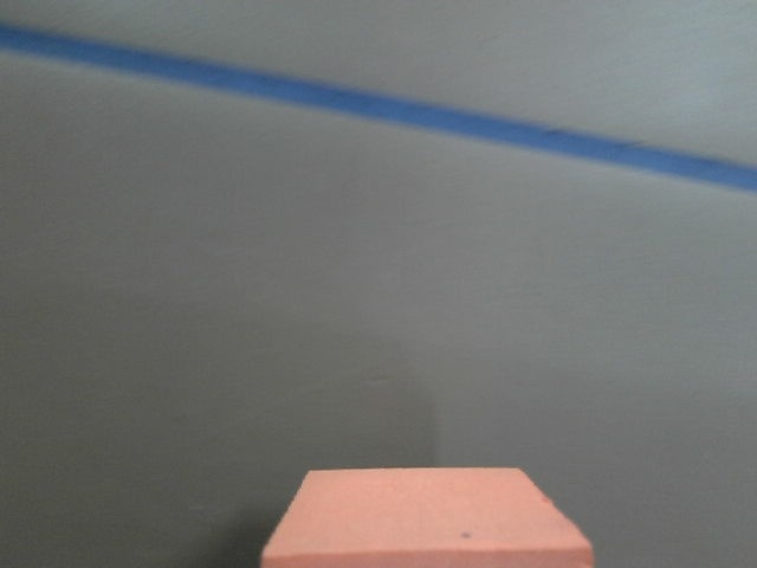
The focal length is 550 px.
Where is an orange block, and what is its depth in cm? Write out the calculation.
Position in the image: (445, 517)
Endpoints: (283, 518), (567, 518)
Size in pixels = 567 - 283 = 284 px
True size ~ 6.1 cm
Depth = focal length * true size / size in pixels = 550 * 6.1 / 284 = 11.8 cm
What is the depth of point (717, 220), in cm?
21.9
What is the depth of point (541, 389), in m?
0.205
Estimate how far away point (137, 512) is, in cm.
19.0
